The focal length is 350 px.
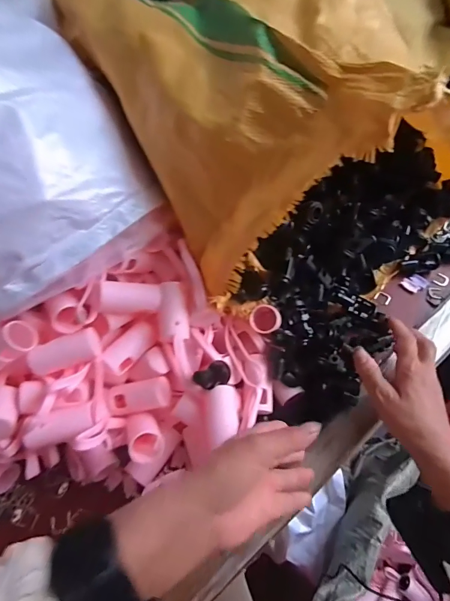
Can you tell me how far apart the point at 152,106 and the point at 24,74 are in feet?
0.36

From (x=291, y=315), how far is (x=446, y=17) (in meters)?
0.66

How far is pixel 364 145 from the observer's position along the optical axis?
25.5 centimetres

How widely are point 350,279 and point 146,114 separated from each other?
1.012 ft

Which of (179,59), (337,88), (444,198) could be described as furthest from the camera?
(444,198)

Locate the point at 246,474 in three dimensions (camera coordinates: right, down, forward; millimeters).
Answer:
(15, 118, 240)

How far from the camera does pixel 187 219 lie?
0.37 m

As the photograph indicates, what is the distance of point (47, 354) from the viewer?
1.140 feet

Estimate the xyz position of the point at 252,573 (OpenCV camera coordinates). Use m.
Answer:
(0.057, 0.557, 0.724)

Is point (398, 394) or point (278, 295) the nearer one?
point (398, 394)

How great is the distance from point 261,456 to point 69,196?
27.0 cm

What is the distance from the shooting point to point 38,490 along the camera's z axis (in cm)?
38.8

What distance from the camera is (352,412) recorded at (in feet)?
1.29

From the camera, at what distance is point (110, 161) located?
14.13 inches

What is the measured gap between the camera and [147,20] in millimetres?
344

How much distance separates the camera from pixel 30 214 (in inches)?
12.08

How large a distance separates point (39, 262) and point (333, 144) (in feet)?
0.90

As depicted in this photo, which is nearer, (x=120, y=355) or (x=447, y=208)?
(x=120, y=355)

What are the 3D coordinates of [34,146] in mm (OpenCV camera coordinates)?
(-164, -133, 304)

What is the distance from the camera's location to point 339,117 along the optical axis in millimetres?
264

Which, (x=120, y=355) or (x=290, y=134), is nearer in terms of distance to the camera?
(x=290, y=134)

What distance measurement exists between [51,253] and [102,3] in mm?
271

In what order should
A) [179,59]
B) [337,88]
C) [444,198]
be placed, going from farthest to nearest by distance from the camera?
1. [444,198]
2. [179,59]
3. [337,88]
